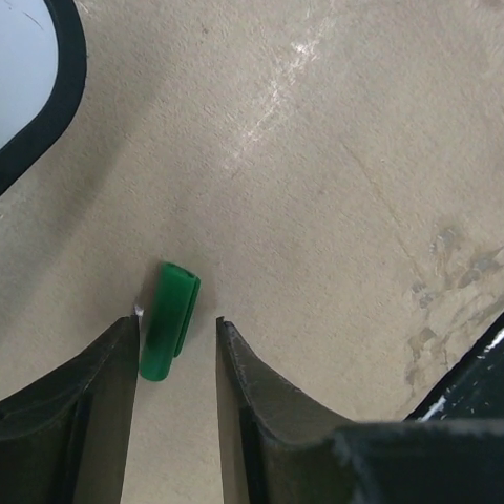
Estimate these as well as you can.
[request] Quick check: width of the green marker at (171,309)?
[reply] The green marker at (171,309): about 13 mm.
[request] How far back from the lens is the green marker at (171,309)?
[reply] It's roughly 151 mm from the lens.
